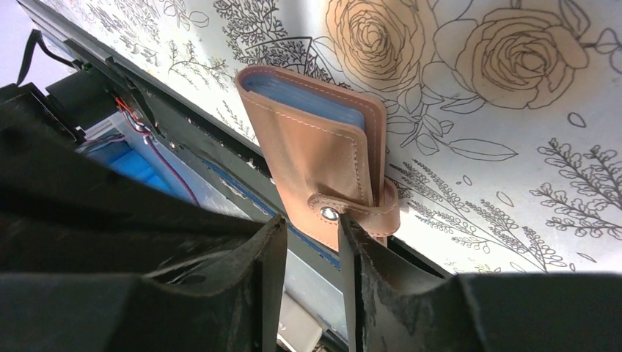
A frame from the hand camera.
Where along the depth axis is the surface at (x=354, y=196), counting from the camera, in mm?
About 137 mm.

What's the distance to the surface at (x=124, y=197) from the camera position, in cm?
Roughly 11.2 cm.

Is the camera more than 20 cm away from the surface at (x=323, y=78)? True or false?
False

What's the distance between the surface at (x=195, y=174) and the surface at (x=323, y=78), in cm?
33.9 cm or so.

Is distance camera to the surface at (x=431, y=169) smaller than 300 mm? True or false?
True

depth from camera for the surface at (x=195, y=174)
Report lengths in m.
Approximately 0.425 m.

